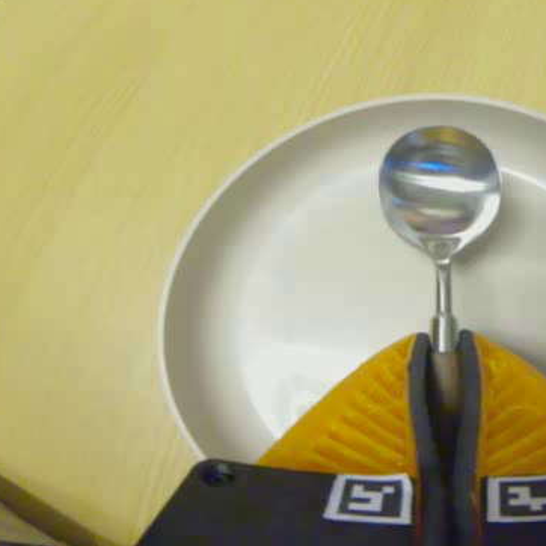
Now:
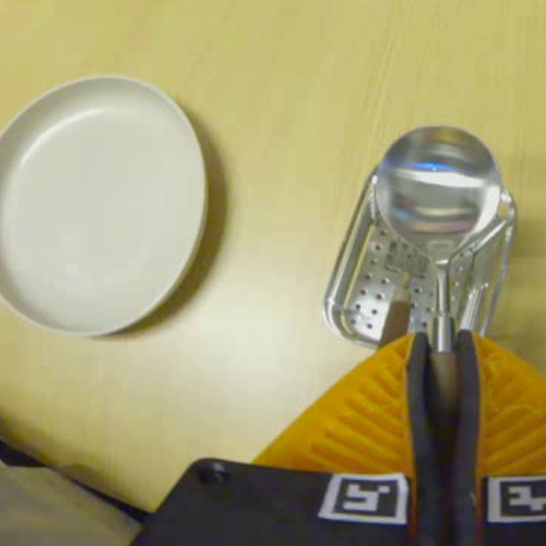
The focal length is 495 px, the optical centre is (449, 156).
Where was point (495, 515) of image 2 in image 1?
on the gripper
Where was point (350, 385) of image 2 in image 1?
on the gripper
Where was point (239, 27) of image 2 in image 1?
out of view
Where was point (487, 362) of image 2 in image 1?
on the gripper
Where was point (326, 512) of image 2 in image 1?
on the gripper
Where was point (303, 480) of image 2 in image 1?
on the gripper
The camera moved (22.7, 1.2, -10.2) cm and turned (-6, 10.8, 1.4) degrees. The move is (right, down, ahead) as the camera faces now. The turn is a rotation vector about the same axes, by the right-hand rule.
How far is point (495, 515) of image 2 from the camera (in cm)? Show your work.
Same point in image 1: it moves with the camera, so can't triangulate
Depth by eye ≈ 5.5 cm
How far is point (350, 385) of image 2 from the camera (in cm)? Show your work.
Same point in image 1: it moves with the camera, so can't triangulate
Depth by eye ≈ 10.6 cm
